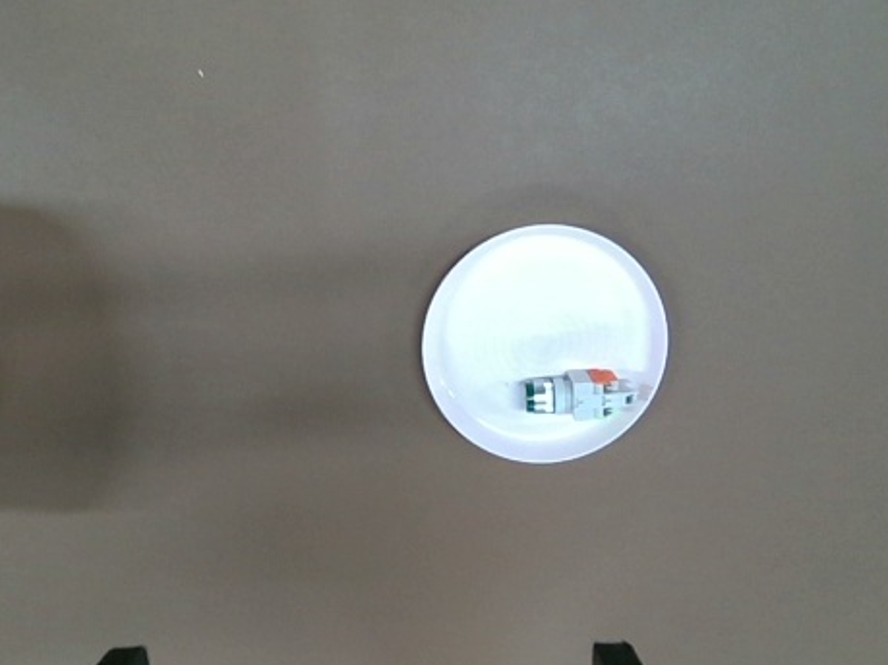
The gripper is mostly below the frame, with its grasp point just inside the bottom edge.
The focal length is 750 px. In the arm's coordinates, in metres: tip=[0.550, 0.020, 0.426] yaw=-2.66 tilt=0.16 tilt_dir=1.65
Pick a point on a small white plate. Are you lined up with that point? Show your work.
Small white plate: at (548, 300)
Spot straight below the gripper: (437, 317)
Gap right in the picture ≈ 0.084 m
Gap up in the picture ≈ 0.012 m
Picture right, in the arm's axes = (cos(yaw), sin(yaw)) = (cos(-2.66), sin(-2.66)) = (-0.886, -0.463)
Picture up, in the arm's axes = (-sin(yaw), cos(yaw)) = (0.463, -0.886)
Move = gap right · picture right + gap up · picture up = 0.084 · (-0.886, -0.463) + 0.012 · (0.463, -0.886) = (-0.069, -0.050) m
New position = tip + move = (0.550, 0.020) + (-0.069, -0.050) = (0.481, -0.030) m
Distance to move = √((-0.069)² + (-0.050)²) = 0.085 m
Lined up (within 0.02 m)? 0.085 ≥ 0.02, so no
